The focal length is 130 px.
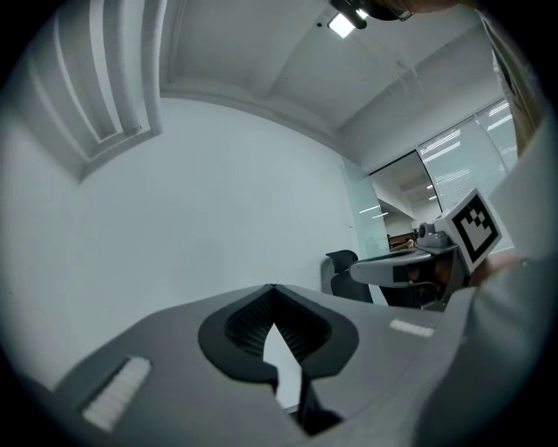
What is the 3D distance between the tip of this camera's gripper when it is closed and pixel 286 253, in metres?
0.78

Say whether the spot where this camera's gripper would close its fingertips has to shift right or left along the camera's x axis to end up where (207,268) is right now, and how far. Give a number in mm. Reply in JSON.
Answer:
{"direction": "left", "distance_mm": 370}

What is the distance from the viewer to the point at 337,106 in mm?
1762

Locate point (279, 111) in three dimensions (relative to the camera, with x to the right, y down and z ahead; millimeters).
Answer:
(40, -1591, 1563)

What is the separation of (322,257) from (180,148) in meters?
1.31

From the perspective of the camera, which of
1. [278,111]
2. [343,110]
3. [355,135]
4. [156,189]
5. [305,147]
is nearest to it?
[156,189]

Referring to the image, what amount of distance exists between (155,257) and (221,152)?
781 mm

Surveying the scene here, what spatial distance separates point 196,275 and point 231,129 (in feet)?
3.58

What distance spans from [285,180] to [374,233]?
1.39 m

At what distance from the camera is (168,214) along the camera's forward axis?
1.934ft

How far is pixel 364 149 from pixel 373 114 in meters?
0.72

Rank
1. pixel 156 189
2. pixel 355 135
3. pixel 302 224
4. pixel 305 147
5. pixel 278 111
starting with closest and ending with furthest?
pixel 156 189 < pixel 302 224 < pixel 305 147 < pixel 278 111 < pixel 355 135

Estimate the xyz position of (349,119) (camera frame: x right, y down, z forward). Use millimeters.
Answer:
(1403, -1995, 1974)

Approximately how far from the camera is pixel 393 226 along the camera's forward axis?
4.30 meters

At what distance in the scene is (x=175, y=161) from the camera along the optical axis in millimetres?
665

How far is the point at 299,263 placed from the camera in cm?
90.4

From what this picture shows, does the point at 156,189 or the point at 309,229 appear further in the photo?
the point at 309,229

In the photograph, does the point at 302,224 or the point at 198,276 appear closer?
the point at 198,276

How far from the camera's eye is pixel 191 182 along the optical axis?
2.258ft

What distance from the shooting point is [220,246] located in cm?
68.9

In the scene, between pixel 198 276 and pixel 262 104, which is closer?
pixel 198 276

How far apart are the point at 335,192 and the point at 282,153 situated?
0.70 m

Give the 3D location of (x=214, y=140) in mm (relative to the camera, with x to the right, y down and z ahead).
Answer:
(-457, -608, 833)

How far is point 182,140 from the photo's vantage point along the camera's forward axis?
711 millimetres

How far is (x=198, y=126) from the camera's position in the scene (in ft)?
2.60

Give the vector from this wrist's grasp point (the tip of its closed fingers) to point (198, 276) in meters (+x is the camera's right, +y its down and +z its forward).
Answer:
(-0.412, 0.227, 0.484)

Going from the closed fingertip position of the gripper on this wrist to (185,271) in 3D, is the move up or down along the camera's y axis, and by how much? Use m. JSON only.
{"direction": "down", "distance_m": 0.196}
